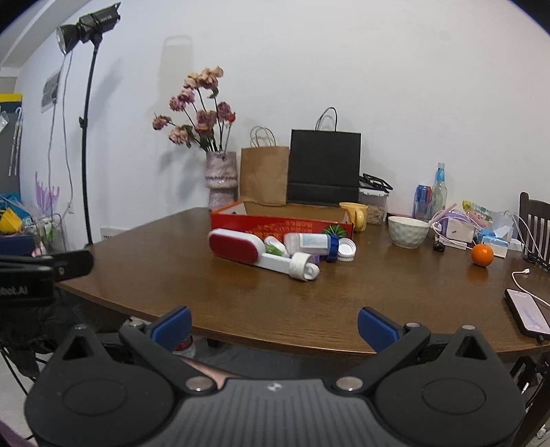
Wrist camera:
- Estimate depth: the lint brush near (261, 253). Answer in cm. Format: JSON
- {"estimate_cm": 45.4}
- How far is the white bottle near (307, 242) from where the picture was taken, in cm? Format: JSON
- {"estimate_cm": 48.6}
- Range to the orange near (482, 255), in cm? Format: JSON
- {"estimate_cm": 48.5}
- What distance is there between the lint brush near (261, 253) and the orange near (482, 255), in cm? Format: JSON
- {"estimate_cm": 54.0}
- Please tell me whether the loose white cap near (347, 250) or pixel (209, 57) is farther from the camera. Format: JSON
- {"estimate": "pixel (209, 57)"}
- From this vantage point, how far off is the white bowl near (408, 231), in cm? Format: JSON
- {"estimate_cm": 59.3}
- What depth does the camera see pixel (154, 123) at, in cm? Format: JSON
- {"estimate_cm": 88.5}
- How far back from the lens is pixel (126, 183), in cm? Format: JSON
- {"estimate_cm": 121.2}
